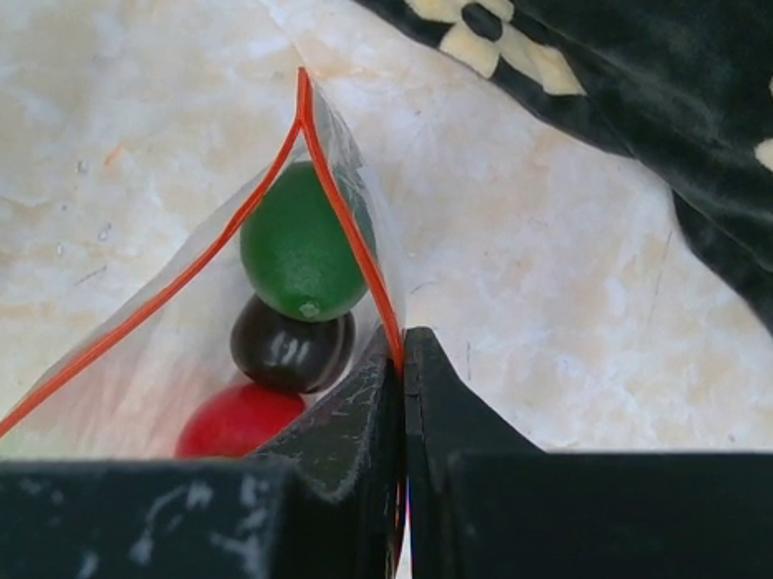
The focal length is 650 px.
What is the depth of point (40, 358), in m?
0.353
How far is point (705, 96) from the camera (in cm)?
32.0
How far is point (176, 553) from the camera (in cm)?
3.1
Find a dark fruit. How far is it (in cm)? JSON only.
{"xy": [287, 354], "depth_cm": 30.7}
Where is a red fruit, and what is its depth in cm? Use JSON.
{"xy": [240, 417], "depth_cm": 31.4}
